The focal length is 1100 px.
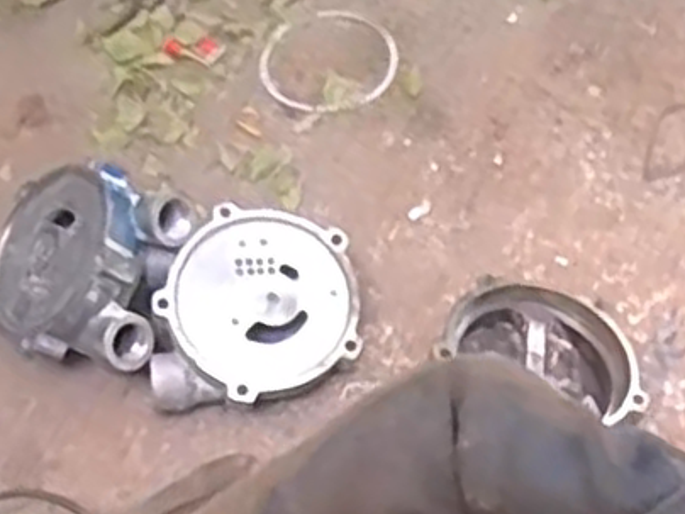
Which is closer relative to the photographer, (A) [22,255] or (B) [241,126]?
(A) [22,255]

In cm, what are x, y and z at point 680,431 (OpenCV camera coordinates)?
(29.3, 15.1, 93.0)

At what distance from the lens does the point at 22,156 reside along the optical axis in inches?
45.03

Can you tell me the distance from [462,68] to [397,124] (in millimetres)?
102

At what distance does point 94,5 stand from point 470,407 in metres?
1.17

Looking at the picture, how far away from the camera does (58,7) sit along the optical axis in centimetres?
125.1

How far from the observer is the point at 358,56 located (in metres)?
1.19

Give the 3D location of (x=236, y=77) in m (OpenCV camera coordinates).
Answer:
(-0.111, -0.190, 1.179)

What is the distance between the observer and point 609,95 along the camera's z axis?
3.699 feet

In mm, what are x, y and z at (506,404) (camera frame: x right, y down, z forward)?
(22, 20, 148)

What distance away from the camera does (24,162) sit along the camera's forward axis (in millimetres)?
1143

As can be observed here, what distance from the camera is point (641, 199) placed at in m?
1.05

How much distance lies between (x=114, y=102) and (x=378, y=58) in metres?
0.28

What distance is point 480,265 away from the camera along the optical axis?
1.03m

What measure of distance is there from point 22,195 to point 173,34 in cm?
28.2

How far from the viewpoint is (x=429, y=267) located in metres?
1.03

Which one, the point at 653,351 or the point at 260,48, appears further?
the point at 260,48

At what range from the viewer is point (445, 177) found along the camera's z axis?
108.5 centimetres

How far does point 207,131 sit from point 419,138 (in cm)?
21.7

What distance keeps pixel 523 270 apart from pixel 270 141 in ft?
0.97
